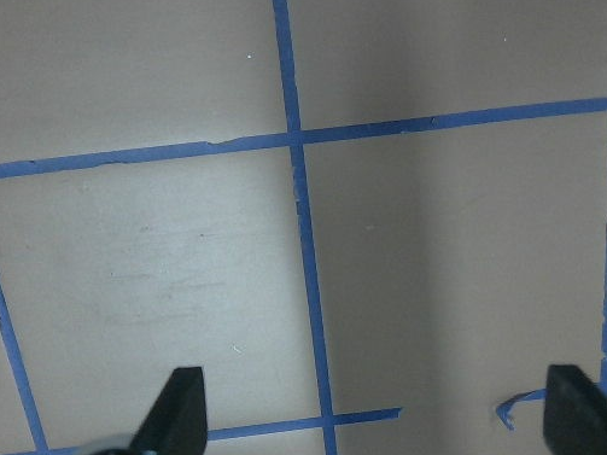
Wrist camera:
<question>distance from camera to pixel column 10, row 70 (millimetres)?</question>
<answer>The camera is 392 mm from pixel column 10, row 70.</answer>
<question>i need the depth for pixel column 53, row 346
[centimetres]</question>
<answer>Somewhere near 43.5 cm.</answer>
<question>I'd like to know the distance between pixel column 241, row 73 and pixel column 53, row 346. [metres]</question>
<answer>I get 0.252 m.</answer>
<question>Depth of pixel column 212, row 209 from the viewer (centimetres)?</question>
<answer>It's about 41.5 cm away.</answer>
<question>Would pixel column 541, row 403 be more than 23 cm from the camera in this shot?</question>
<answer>yep</answer>
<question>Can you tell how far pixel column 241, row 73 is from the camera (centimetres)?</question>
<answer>I'd estimate 39.5 cm.</answer>
